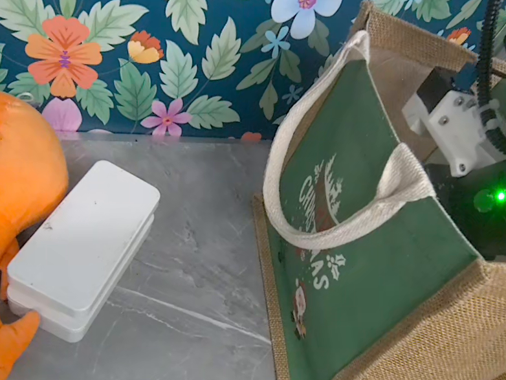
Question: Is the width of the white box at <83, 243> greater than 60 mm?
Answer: yes

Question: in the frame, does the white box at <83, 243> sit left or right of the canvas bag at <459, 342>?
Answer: left

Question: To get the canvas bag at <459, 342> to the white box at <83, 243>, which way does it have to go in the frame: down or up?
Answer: up

